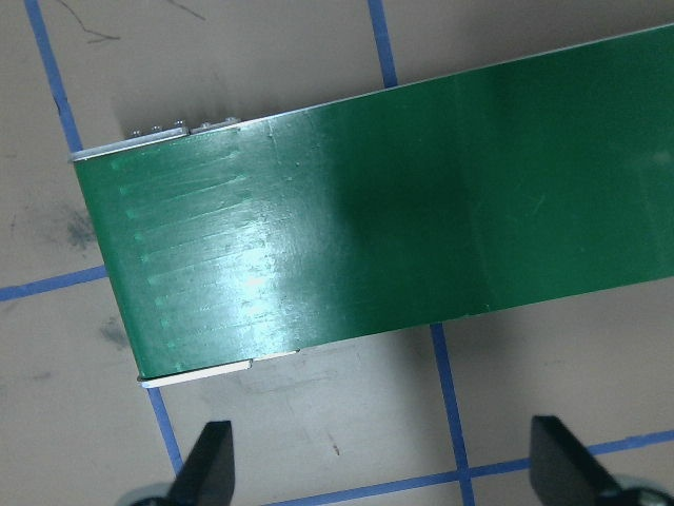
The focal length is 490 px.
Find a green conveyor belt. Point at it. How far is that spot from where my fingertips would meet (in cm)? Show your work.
Where the fingertips would meet: pixel (377, 429), depth ≈ 16.0 cm
Green conveyor belt: pixel (507, 185), depth ≈ 30.3 cm
Forward = object depth - fingertip depth = 30.3 - 16.0 = 14.3 cm
Right of the fingertips ≈ 9.1 cm
Down from the fingertips ≈ -10.0 cm
Total distance = √(forward² + right² + down²) = √(14.3² + 9.1² + (-10.0)²) = 19.7 cm
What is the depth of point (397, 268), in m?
0.31
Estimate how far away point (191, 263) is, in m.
0.32
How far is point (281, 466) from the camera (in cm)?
41.8
